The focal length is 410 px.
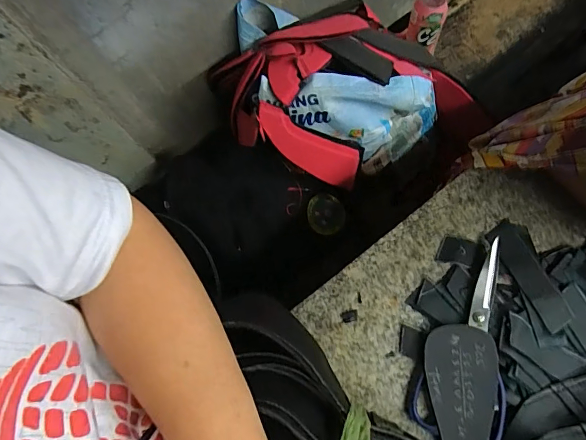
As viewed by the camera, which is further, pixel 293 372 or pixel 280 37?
pixel 280 37

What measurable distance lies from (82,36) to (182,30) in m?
0.14

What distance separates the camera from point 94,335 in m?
0.31

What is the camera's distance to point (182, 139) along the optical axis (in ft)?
2.77

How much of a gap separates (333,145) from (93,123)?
0.36 metres

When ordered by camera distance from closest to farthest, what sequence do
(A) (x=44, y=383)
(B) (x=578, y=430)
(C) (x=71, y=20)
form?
(A) (x=44, y=383)
(B) (x=578, y=430)
(C) (x=71, y=20)

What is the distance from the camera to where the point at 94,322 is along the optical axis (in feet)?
1.00

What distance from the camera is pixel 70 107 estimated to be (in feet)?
1.98

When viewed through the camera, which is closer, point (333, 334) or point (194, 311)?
point (194, 311)

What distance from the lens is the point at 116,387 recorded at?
0.32 m

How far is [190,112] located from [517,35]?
697mm

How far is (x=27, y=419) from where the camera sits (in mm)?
232

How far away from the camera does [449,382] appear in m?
0.37

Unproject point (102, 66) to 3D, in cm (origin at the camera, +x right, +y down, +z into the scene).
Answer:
(-27.6, -22.9, 62.9)

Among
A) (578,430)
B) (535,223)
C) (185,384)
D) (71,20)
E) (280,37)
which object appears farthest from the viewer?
(280,37)

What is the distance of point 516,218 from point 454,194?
0.231ft

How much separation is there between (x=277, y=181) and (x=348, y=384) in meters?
0.36

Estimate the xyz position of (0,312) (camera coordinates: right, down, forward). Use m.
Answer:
(-0.140, 0.044, 0.222)

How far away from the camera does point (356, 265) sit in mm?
427

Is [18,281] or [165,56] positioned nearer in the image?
[18,281]

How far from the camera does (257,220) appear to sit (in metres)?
0.65

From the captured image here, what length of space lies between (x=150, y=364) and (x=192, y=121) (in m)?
0.62

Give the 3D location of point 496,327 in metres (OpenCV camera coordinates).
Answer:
(0.193, 0.101, 0.375)
